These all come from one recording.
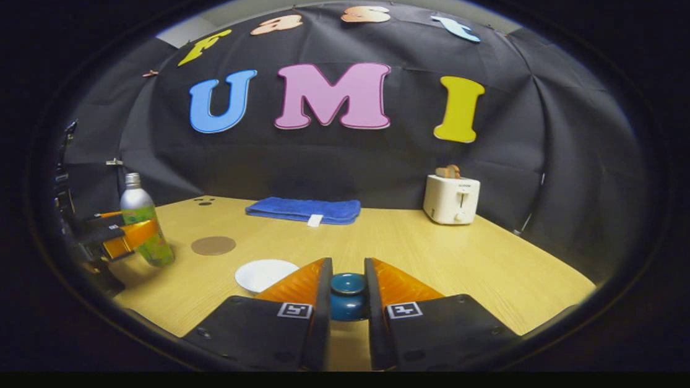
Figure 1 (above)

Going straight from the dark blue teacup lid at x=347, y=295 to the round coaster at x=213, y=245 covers 0.34 m.
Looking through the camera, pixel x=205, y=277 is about 0.19 m away.
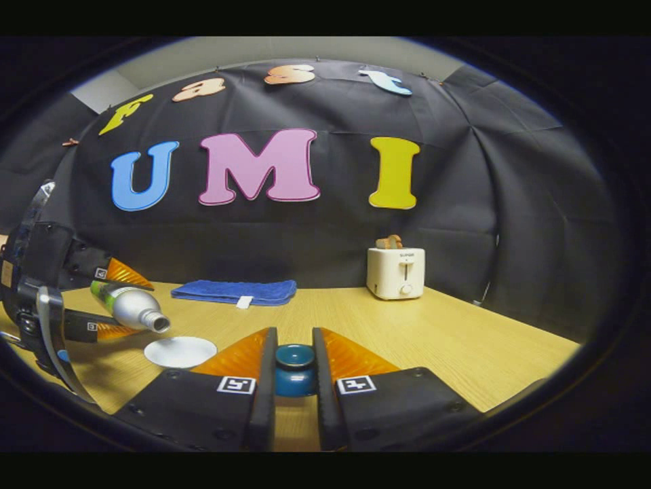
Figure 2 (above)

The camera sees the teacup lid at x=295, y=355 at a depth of 0.10 m.
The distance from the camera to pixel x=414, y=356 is 0.21 m.
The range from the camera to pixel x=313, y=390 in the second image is 0.08 m.
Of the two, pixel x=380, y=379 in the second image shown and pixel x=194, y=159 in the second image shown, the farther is pixel x=194, y=159 in the second image shown.
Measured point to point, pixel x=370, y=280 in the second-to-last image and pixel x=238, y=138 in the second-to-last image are 0.68 m apart.
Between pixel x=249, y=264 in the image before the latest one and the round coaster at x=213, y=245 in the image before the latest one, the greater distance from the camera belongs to the round coaster at x=213, y=245 in the image before the latest one.
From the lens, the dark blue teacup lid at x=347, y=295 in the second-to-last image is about 0.10 m away.
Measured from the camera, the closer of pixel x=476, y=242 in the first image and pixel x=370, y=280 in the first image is pixel x=370, y=280 in the first image.
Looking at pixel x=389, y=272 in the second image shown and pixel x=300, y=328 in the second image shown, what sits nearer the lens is pixel x=300, y=328 in the second image shown.
